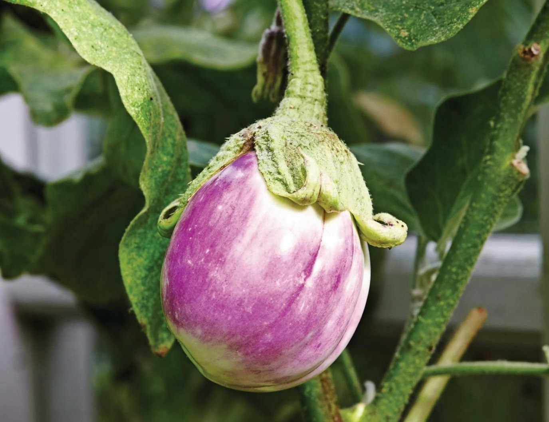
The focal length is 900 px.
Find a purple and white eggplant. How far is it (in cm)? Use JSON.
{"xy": [262, 282], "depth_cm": 37.4}
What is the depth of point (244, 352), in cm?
37.8
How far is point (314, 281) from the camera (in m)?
0.380
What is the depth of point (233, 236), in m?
0.379
